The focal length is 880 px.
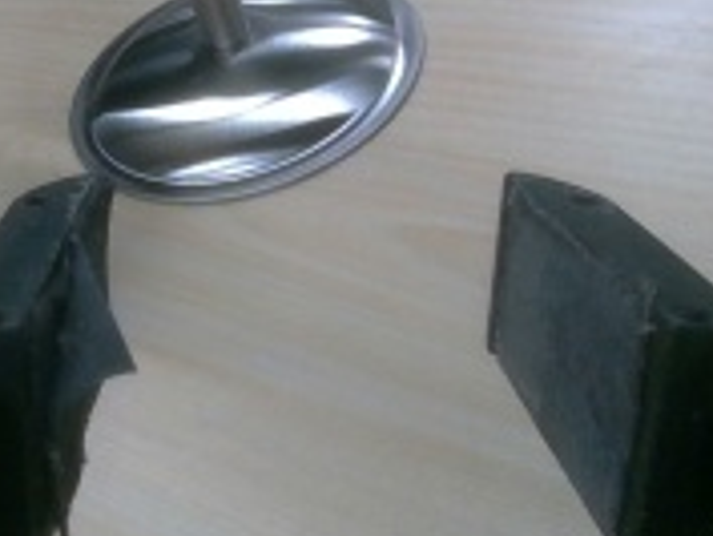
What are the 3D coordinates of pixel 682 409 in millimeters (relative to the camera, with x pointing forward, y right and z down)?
(78, 26, 11)

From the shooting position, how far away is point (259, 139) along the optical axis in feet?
1.036

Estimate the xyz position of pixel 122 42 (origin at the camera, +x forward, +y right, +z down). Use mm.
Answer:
(375, -104, -101)

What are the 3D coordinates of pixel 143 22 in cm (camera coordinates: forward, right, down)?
(38.1, -9.7, -11.1)

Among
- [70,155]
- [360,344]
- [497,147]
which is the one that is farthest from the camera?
[70,155]

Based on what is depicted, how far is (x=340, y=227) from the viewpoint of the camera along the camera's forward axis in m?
0.291

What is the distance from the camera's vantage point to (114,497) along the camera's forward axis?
244 millimetres

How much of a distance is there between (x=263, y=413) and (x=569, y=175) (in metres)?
0.122

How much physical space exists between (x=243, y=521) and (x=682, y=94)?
7.72 inches

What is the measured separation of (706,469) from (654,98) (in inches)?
9.57

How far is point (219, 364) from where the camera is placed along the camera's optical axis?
0.266m

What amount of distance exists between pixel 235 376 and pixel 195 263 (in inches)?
1.92

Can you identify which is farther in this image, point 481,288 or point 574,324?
point 481,288

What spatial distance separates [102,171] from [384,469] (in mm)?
163

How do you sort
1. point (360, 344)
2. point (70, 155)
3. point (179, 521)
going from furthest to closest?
1. point (70, 155)
2. point (360, 344)
3. point (179, 521)

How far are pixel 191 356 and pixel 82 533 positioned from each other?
60 millimetres

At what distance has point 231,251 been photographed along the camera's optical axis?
29.2cm

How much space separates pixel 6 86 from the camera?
1.242 ft

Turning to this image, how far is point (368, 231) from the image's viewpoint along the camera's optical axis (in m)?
0.288

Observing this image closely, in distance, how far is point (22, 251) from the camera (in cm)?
7.9

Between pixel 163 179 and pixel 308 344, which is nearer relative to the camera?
pixel 308 344

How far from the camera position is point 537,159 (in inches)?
11.65

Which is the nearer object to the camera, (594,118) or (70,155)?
(594,118)
